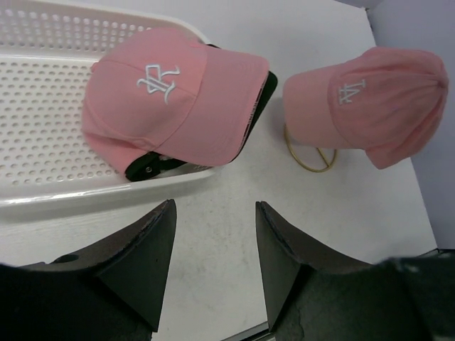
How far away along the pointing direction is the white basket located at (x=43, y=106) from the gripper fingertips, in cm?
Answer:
The white basket located at (x=43, y=106): 22.0 centimeters.
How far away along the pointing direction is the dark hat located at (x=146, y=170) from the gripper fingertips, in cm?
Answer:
The dark hat located at (x=146, y=170): 17.2 centimeters.
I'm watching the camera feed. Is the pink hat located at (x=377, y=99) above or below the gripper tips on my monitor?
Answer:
The pink hat located at (x=377, y=99) appears above the gripper tips in the photo.
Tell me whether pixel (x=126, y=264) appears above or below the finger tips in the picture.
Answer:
In the picture, pixel (x=126, y=264) is below the finger tips.
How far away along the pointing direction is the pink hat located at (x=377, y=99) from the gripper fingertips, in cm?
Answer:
The pink hat located at (x=377, y=99): 25.1 centimeters.
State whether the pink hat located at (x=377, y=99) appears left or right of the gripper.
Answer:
I'd say right.
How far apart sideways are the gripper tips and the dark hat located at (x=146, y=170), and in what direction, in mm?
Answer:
Roughly 111 millimeters left.
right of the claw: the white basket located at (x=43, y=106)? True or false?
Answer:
false
